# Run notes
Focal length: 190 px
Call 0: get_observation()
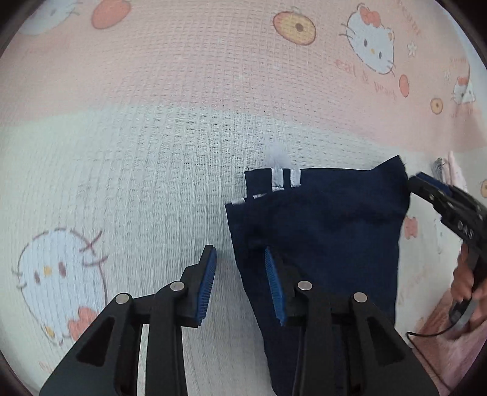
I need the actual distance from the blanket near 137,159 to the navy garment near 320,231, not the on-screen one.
191 mm.
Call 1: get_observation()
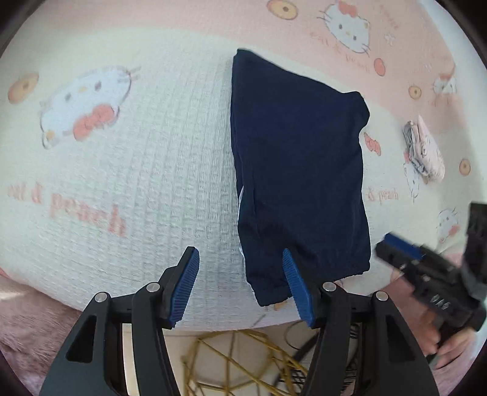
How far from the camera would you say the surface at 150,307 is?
64 mm.
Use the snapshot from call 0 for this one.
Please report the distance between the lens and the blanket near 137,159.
158 mm.
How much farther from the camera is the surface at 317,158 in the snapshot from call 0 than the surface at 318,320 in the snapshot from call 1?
139 mm.
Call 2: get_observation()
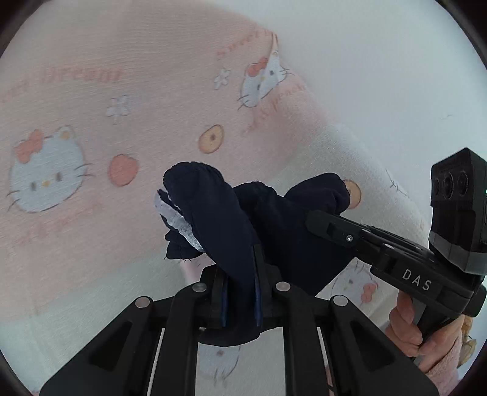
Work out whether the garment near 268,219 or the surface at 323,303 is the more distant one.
The garment near 268,219.
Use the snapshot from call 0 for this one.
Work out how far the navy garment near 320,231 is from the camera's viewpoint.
172 mm.
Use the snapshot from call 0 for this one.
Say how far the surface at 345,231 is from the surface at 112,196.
236 mm.
